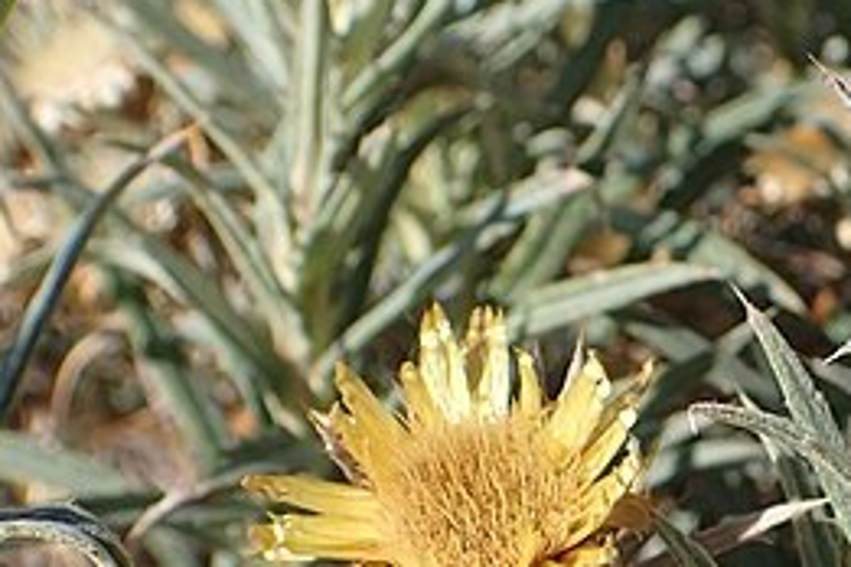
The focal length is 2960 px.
Input: i need the depth for the flower center disc
Tell me briefly.
Output: I'd estimate 26.0 cm.
